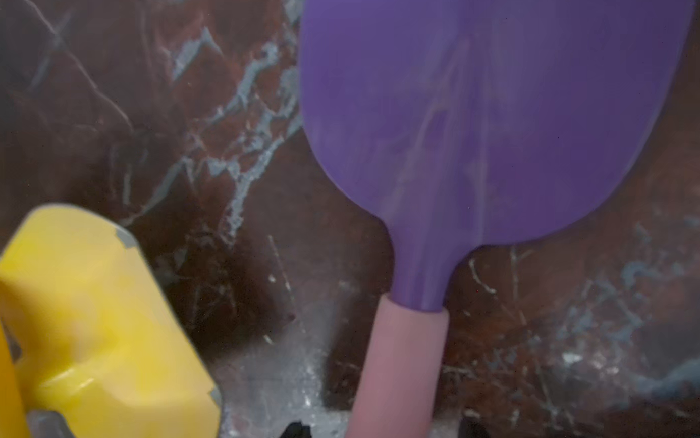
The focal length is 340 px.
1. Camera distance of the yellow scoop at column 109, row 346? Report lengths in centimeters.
11.0 cm.
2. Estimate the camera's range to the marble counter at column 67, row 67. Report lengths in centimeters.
10.8 cm.
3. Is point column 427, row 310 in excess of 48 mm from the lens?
Yes.
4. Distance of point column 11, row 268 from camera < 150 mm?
Yes.
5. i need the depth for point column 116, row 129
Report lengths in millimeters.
107 mm.
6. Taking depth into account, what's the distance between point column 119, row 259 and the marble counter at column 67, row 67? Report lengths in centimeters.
5.8 cm.
